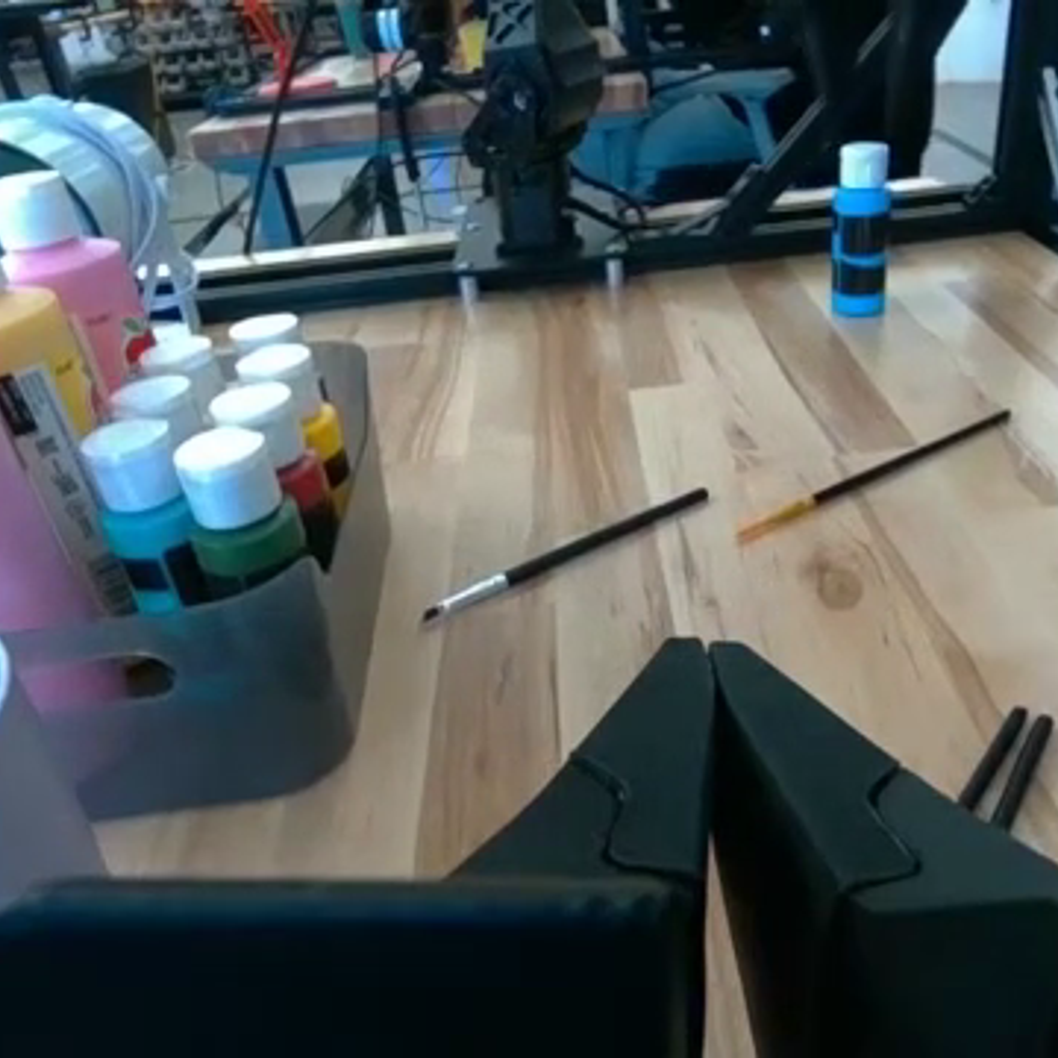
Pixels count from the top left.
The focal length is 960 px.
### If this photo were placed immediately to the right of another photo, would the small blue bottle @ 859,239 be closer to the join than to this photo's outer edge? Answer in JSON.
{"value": "no"}

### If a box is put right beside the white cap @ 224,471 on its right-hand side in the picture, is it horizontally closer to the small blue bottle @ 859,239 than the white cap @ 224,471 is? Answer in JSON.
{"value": "yes"}

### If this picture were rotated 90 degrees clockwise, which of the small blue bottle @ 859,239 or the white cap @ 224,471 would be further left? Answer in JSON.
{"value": "the white cap"}

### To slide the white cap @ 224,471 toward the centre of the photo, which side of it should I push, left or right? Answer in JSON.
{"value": "left"}

